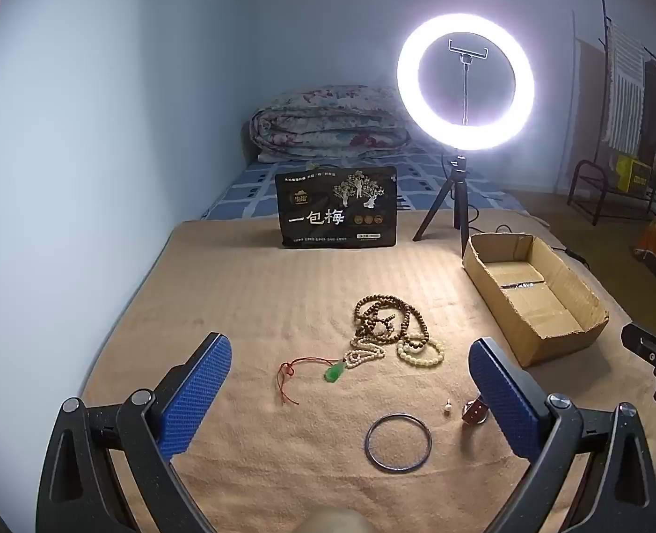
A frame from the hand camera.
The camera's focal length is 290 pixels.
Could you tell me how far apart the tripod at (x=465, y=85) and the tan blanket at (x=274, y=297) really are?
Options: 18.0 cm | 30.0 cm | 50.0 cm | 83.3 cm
50.0 cm

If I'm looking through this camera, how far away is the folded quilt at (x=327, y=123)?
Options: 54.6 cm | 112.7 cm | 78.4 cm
112.7 cm

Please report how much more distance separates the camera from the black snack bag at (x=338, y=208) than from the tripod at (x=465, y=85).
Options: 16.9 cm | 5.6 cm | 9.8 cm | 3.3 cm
16.9 cm

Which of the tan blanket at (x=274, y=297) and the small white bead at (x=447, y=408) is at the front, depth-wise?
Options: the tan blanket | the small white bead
the small white bead

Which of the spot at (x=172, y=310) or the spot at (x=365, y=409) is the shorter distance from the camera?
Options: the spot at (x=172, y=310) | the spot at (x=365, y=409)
the spot at (x=365, y=409)

